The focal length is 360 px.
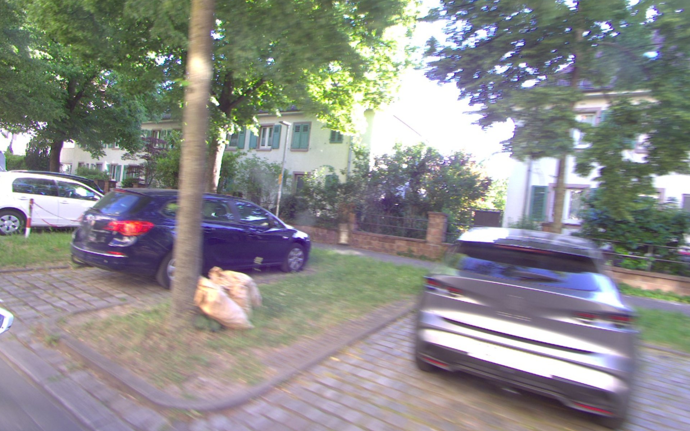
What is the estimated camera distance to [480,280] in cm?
282

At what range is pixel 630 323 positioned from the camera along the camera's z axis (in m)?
2.50

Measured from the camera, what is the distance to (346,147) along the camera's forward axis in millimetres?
18633

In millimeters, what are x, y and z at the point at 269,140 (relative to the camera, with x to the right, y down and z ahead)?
(-4615, -4387, 21859)

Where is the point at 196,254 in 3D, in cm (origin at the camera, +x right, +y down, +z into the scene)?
(-144, 37, 346)

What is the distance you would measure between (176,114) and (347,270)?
8.85 m

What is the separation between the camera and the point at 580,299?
98.1 inches

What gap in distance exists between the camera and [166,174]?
1977cm

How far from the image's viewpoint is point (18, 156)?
3348 cm

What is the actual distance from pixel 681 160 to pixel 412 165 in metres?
8.70

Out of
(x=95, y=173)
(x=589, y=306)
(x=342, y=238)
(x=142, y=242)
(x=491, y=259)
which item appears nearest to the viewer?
(x=589, y=306)

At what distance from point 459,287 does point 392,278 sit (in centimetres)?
486

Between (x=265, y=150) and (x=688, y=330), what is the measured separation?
19785mm

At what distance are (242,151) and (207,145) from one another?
2008cm

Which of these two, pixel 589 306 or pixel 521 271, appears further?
pixel 521 271

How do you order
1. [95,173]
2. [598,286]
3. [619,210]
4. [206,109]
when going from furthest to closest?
[95,173]
[619,210]
[206,109]
[598,286]

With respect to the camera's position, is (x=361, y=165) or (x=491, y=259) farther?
(x=361, y=165)

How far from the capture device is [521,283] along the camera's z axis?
2745 millimetres

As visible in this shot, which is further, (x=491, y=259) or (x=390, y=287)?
(x=390, y=287)

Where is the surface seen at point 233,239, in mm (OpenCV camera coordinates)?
(-1942, 407, 6198)

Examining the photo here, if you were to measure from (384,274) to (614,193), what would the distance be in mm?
5317

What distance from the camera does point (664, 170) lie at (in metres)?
7.11

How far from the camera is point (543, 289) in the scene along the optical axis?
2.61 meters
